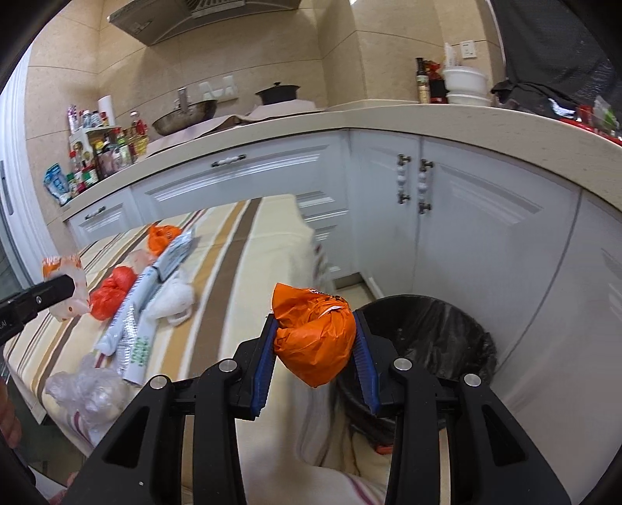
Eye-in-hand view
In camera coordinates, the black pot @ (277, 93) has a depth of 82.0 cm.
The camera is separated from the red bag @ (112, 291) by 21.6 cm.
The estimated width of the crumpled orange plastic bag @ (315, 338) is 3.5 cm.
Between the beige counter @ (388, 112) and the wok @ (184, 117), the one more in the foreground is the beige counter.
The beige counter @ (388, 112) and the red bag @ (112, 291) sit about 60.1 cm from each other.
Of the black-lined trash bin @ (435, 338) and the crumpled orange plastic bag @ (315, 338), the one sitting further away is the black-lined trash bin.
